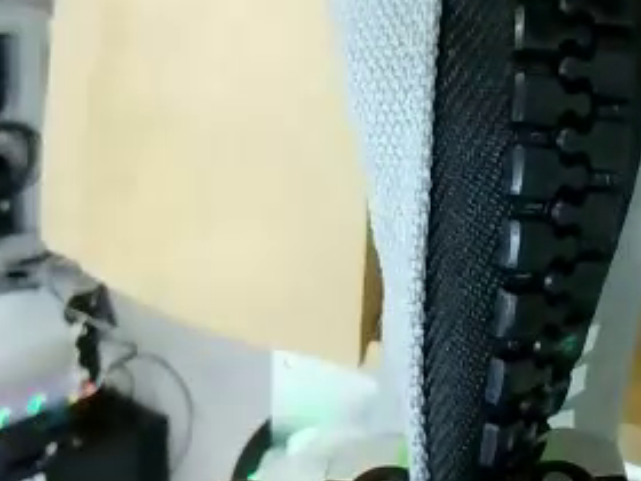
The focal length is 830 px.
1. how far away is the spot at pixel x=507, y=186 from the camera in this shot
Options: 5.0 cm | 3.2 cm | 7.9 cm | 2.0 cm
7.9 cm
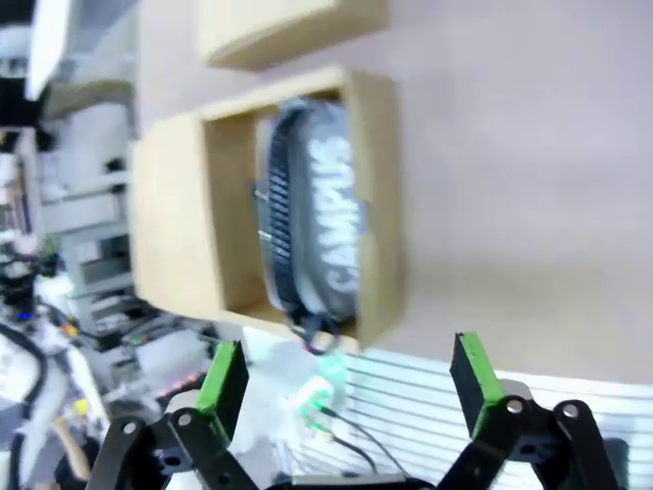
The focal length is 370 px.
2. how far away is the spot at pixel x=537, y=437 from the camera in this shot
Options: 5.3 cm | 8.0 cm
8.0 cm
